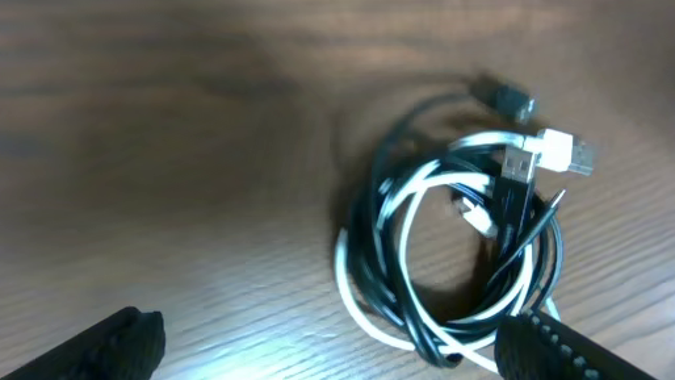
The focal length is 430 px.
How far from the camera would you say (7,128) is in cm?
14.9

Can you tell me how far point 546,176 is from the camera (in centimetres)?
21.6

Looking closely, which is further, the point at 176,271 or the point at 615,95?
the point at 615,95

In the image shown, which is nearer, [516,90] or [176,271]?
[176,271]

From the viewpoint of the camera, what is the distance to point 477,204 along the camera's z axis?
7.57 inches

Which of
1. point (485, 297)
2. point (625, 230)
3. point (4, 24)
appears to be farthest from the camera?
point (625, 230)

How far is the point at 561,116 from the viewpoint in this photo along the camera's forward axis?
0.222 m

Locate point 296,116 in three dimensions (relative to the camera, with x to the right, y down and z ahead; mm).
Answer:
(-18, -31, 181)

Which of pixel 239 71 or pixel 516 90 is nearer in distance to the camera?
pixel 239 71

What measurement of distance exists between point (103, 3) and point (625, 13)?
0.883ft

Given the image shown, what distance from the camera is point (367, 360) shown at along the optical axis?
0.596ft

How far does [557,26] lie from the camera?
0.742 feet

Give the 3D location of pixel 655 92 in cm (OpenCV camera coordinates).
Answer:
(18.3, -5.6, 24.3)

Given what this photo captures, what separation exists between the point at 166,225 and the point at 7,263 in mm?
54

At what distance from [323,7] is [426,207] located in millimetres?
101

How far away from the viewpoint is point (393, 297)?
0.555 ft

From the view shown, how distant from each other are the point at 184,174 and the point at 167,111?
0.026 meters

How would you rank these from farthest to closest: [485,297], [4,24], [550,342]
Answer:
[485,297]
[4,24]
[550,342]

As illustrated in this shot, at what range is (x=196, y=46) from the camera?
0.171 meters

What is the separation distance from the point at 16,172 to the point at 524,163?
197 mm

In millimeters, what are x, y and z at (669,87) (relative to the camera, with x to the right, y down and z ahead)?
(193, -60, 247)

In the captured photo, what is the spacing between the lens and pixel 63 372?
0.067 meters

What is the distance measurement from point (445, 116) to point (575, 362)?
0.471 feet
